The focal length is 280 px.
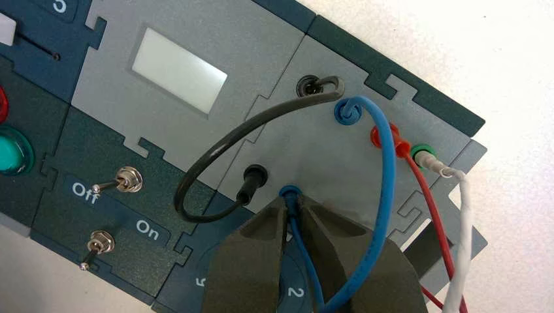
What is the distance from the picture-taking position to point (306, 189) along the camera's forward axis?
6.20 inches

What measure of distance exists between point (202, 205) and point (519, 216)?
0.261 meters

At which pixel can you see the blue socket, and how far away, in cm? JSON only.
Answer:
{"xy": [345, 110], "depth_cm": 13.8}

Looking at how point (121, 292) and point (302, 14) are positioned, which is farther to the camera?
point (121, 292)

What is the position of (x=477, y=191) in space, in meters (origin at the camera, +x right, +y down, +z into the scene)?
(0.170, 0.031, 0.233)

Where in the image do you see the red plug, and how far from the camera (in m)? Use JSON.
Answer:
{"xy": [402, 147], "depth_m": 0.116}

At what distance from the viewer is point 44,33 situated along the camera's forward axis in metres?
0.149

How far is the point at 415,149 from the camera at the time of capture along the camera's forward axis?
0.465 ft

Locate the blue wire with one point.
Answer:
[386,195]

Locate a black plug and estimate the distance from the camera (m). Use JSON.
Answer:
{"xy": [251, 180], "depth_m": 0.144}

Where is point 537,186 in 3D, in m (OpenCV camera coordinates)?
(0.215, 0.025, 0.225)

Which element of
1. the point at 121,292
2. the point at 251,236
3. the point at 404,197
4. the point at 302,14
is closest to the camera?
the point at 251,236

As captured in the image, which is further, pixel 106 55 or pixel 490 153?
pixel 490 153

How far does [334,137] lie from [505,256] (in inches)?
8.81

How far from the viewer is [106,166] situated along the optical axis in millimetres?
169

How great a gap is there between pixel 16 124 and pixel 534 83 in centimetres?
35.3

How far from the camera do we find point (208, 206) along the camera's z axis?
0.553 ft

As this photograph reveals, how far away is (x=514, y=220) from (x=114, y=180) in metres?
0.309

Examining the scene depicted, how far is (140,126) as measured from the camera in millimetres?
159

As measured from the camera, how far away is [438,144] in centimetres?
14.2

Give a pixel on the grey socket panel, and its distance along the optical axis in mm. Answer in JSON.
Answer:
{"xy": [326, 156], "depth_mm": 151}

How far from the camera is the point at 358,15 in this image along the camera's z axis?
0.674ft
